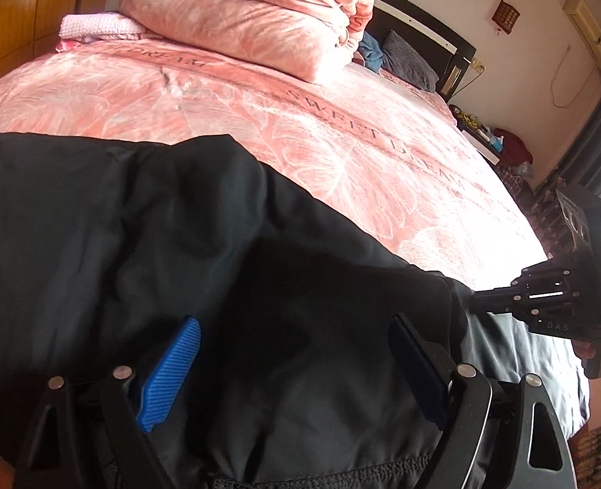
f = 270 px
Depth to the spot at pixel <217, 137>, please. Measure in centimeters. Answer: 17.3 cm
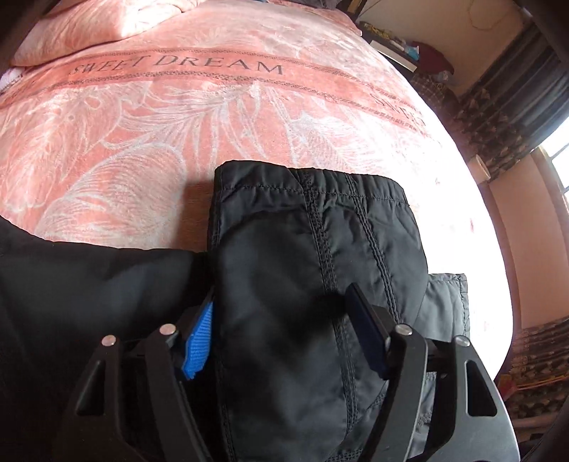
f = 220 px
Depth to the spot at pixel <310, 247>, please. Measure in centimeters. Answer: 12.1 cm
